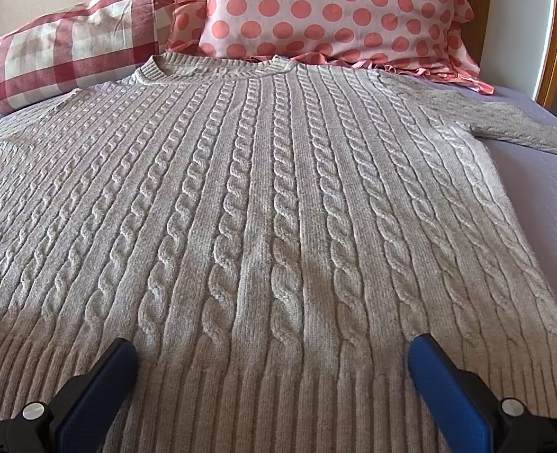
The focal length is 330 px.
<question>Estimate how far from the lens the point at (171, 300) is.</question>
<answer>123 mm</answer>
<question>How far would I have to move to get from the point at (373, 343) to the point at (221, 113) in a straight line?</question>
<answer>232 mm</answer>
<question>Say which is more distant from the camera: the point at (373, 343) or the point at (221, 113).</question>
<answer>the point at (221, 113)</answer>
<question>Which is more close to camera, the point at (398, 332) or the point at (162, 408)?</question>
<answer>the point at (162, 408)</answer>
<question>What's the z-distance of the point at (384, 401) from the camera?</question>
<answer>92 mm</answer>
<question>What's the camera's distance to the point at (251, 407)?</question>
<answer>92 mm</answer>
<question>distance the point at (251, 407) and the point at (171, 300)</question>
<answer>54 mm</answer>
